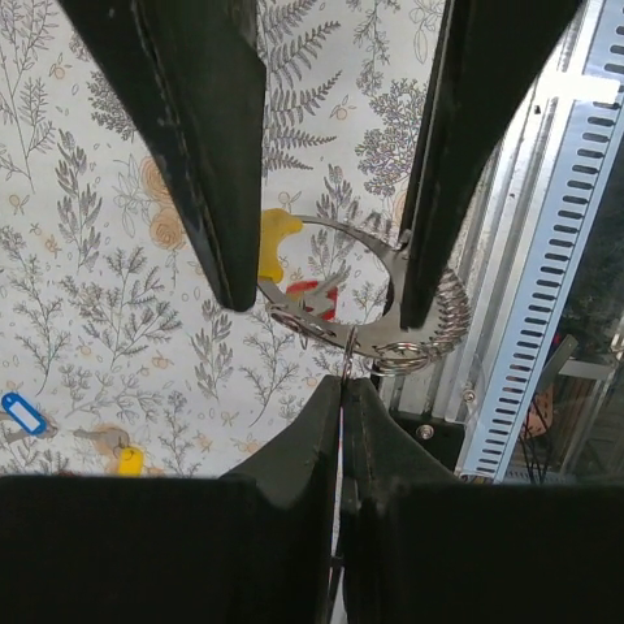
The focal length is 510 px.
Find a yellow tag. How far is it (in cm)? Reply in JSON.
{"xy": [130, 464], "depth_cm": 48.6}
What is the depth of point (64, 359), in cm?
45.0
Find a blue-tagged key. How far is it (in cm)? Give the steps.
Position in the image: (20, 410)
Opposite edges: (5, 395), (42, 432)
Size in the image = sqrt((42 - 5)**2 + (432 - 395)**2) = 52 px
Real size ~ 4.9 cm
Distance from the camera = focal length * real size / size in the image = 510 * 4.9 / 52 = 48.1 cm
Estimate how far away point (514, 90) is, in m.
0.069
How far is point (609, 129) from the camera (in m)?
0.349
